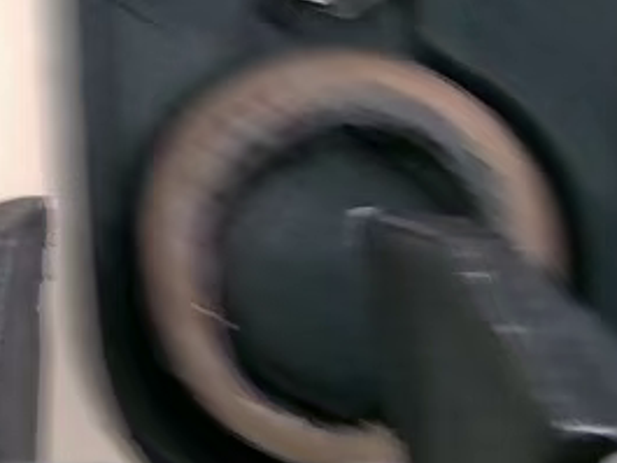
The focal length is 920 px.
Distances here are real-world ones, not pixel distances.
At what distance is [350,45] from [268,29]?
1.1cm

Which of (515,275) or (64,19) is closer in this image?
(515,275)

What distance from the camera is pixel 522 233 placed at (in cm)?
11.6

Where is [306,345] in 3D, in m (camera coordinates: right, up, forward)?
(0.000, -0.014, 0.115)

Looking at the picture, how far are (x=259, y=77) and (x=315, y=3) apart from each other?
1.5cm

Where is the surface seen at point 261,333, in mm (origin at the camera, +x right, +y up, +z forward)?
(-6, -13, 116)

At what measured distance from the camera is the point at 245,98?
0.382 ft

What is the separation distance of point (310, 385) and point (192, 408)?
1.5cm

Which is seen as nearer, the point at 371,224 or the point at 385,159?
the point at 371,224

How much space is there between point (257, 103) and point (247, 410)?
0.038m

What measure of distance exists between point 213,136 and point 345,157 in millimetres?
17

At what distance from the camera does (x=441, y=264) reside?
8.4cm

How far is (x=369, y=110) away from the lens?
0.116m

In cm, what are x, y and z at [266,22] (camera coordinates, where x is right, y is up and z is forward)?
(-0.6, 2.8, 12.4)

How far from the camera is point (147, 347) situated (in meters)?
0.114

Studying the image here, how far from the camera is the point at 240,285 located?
4.59 inches

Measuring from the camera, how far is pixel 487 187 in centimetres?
11.7

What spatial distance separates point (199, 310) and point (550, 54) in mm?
55

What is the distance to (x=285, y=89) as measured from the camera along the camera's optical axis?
11.7cm

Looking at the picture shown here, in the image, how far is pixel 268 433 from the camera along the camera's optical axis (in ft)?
0.337

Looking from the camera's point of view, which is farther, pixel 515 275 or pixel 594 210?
pixel 594 210
